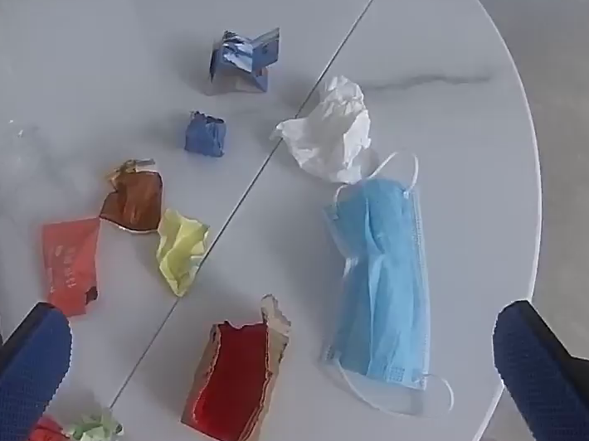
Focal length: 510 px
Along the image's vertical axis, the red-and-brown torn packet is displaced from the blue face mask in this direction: down.
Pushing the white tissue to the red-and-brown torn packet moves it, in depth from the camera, closer
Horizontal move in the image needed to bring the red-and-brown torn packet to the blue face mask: right.
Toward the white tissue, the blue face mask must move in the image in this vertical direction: up.
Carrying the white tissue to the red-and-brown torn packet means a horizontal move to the left in the frame.
